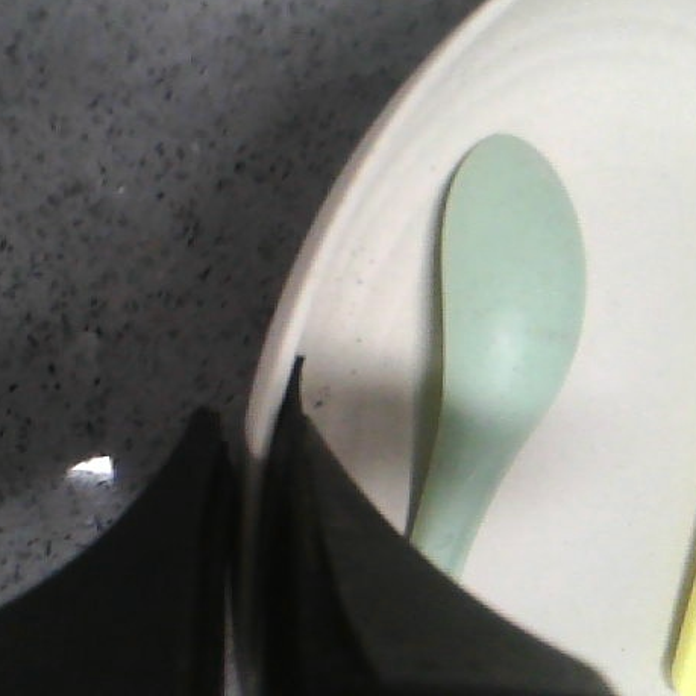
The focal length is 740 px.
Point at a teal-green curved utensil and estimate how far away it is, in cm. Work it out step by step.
Location: (511, 255)
Edge pixels: (489, 502), (525, 143)
Apparent size = √((525 − 489)² + (502 − 143)²) = 361 px
Actual size ≈ 8.9 cm
Distance from the camera = focal length × actual size ÷ apparent size = 740 × 8.9 ÷ 361 = 18.2 cm
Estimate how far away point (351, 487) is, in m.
0.097
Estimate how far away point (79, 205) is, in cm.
16.9
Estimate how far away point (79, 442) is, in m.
0.172
